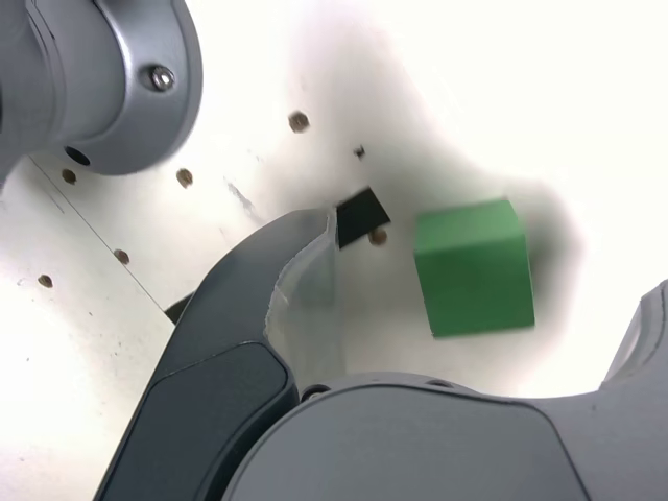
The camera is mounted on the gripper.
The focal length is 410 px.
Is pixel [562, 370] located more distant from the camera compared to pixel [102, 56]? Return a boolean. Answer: True
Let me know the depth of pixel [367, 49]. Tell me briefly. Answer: 16.0cm or so.
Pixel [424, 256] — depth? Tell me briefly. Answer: Depth: 15.1cm.
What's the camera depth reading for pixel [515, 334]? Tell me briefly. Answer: Roughly 20.2cm.
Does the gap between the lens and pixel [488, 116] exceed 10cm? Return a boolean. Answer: True
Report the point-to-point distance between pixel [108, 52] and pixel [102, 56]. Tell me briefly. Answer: Best guess: 0.3cm.
